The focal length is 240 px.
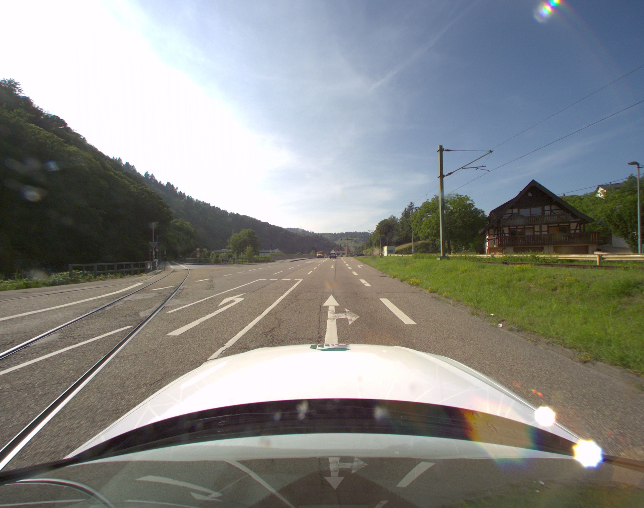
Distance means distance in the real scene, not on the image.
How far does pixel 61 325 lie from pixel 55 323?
0.60 feet

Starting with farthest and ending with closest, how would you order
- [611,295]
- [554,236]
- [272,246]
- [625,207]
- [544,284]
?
[272,246] → [554,236] → [625,207] → [544,284] → [611,295]

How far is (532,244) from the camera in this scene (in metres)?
27.9

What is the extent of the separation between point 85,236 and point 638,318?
100642 mm

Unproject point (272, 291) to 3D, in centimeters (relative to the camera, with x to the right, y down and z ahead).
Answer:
(-208, 145, 923)

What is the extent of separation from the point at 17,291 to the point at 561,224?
1796 inches

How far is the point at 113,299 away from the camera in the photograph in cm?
767

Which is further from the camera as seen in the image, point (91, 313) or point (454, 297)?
point (454, 297)

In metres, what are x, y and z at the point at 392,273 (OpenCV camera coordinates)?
(4.12, 1.32, 14.98)

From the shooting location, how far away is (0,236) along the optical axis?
46.0 metres

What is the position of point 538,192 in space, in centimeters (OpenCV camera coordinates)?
(2684, -756, 3055)

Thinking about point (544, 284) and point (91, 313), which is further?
point (544, 284)

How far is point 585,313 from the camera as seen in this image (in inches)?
178

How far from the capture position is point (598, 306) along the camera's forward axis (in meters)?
4.66

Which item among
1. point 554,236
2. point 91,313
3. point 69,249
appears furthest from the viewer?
point 69,249

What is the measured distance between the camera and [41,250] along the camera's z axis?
5856 cm

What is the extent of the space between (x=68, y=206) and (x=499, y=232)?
8908 cm

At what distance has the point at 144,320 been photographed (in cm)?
521

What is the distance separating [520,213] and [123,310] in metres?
39.4

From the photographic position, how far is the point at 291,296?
26.5 feet

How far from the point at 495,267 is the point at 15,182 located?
3574 inches

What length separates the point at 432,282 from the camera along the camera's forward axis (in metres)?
9.61

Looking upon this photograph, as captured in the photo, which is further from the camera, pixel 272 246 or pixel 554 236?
pixel 272 246
